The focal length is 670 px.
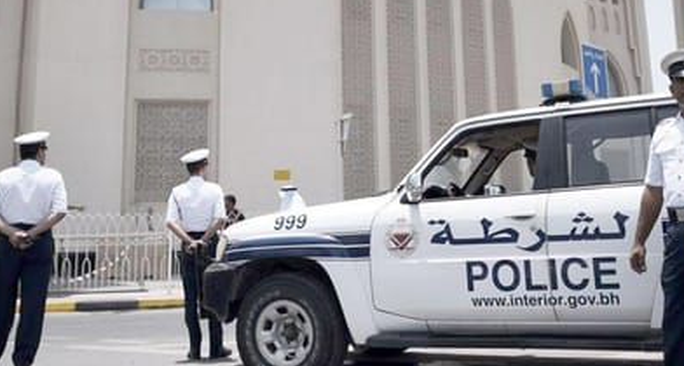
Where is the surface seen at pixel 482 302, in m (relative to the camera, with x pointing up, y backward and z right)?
(-0.74, -4.17, 0.87)

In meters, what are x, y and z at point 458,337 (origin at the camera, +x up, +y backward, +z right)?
(-0.98, -4.29, 0.74)

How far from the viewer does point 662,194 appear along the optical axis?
3.36 m

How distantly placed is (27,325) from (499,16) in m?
18.6

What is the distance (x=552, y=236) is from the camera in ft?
13.2

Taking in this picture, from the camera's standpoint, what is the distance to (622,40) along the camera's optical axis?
30099 mm

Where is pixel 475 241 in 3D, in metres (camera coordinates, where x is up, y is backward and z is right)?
(-0.37, -4.22, 0.84)

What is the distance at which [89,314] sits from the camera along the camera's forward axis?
1012 centimetres

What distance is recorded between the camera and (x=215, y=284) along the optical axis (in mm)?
4847

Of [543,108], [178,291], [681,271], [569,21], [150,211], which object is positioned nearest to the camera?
[681,271]

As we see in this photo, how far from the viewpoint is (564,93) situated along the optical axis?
4.64 metres

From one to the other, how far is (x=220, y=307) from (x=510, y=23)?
1823 centimetres

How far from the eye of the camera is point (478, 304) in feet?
13.7

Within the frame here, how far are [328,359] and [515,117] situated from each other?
2.07 m

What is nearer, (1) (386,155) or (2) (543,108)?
(2) (543,108)

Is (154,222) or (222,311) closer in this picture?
(222,311)

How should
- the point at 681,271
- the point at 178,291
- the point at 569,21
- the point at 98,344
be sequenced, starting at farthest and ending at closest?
the point at 569,21, the point at 178,291, the point at 98,344, the point at 681,271

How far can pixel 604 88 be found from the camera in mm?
9004

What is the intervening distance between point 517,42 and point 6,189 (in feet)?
61.2

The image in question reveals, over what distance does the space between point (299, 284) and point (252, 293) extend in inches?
15.0

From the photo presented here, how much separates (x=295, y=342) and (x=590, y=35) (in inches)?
1093

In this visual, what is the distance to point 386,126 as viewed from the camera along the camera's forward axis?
18001 millimetres
